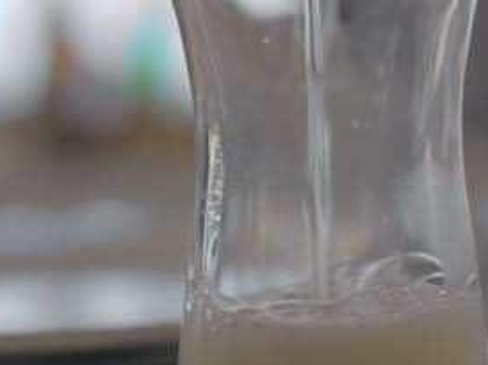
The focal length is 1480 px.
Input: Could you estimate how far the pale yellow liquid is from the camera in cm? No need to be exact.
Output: approx. 30 cm
